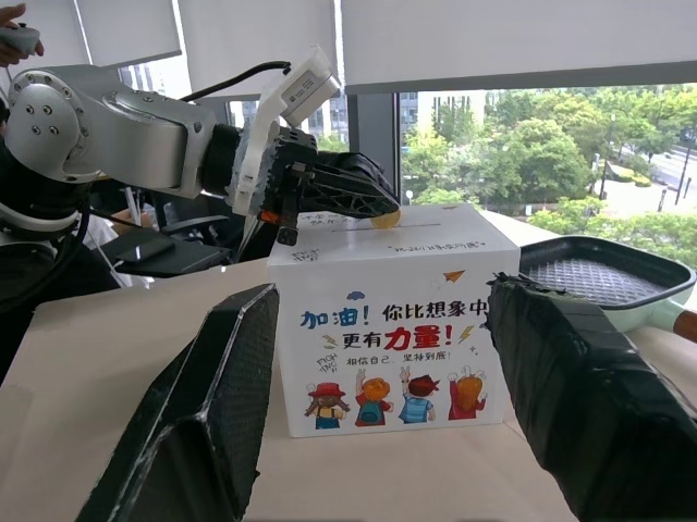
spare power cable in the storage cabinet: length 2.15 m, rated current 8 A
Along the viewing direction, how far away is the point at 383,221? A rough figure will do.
31cm
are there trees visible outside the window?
Yes, green trees are visible through the window.
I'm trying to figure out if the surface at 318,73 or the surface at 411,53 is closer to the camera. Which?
the surface at 318,73
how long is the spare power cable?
The spare power cable is 2.15 m long.
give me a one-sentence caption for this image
A robot arm's gripper touches the top of a white box with Chinese text and cartoon children, seen between two black gripper jaws.
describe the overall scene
A white box printed with Chinese text and cartoon children sits on a light-colored table between two black jaws in the foreground. A silver and black robot arm reaches in from the left to the top of the box, and a dark pan-like item with a ridged surface is on the right. Behind it are windows with blinds partly down and green trees outside.
